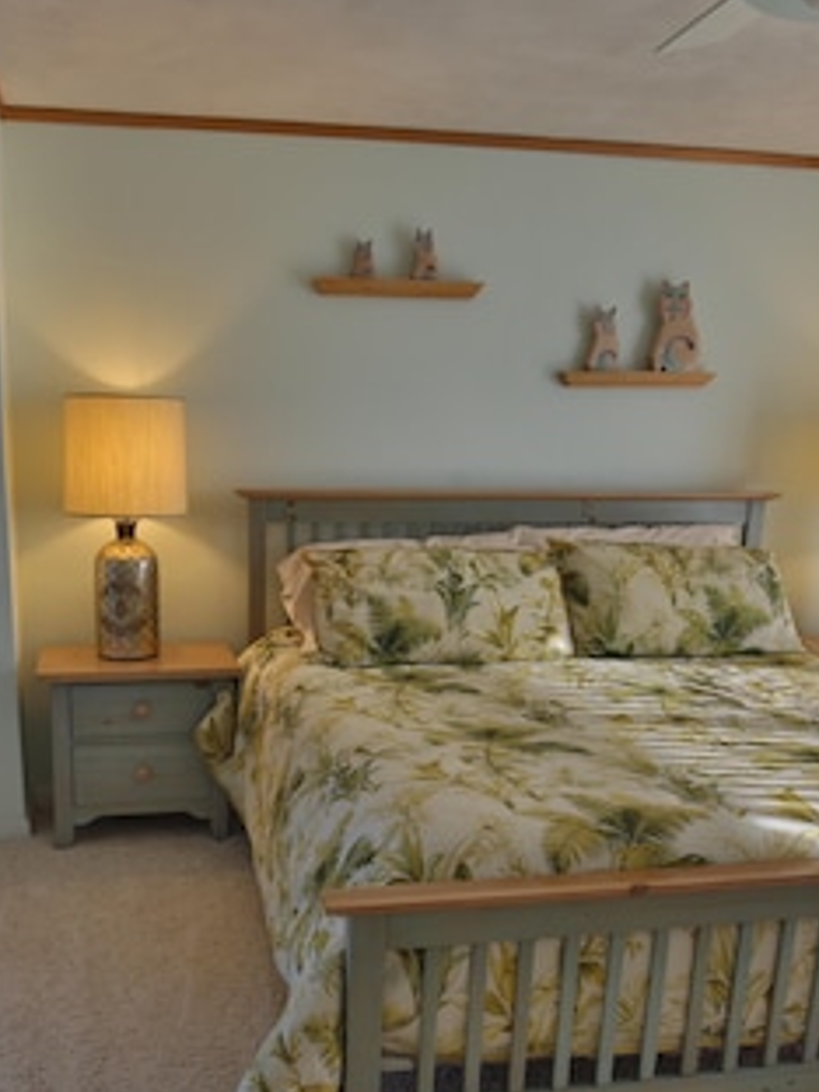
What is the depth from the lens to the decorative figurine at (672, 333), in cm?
381.6
